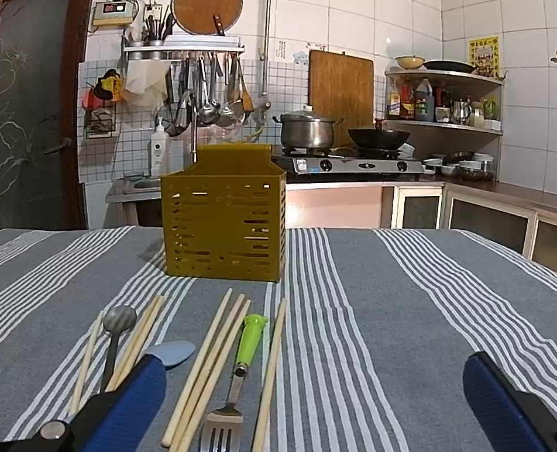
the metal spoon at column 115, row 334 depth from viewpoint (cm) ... 30.4
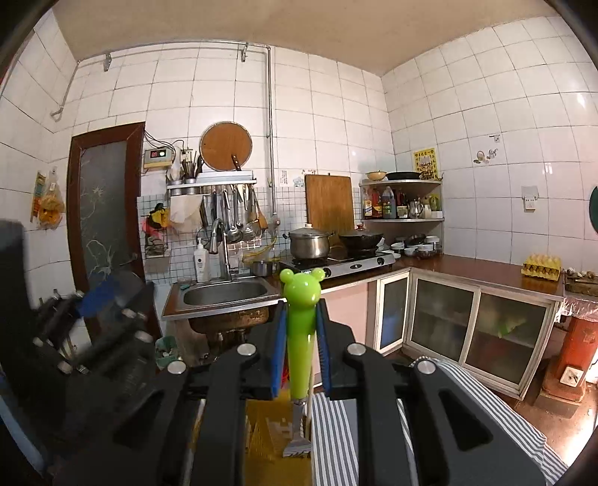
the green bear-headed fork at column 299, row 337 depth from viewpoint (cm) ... 11.2
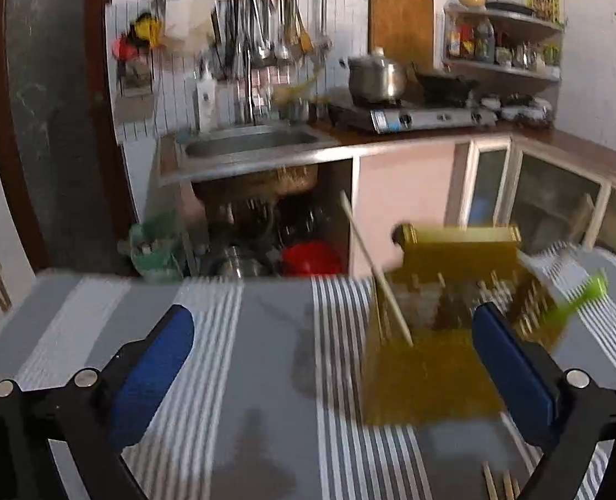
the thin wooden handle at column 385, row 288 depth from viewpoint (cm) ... 24.9
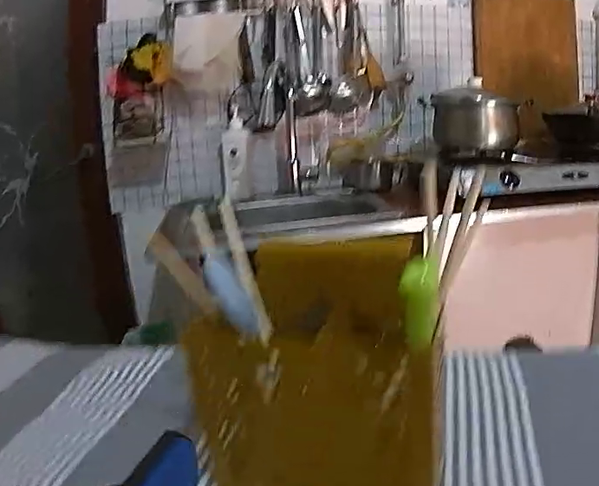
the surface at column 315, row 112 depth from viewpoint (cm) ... 156.5
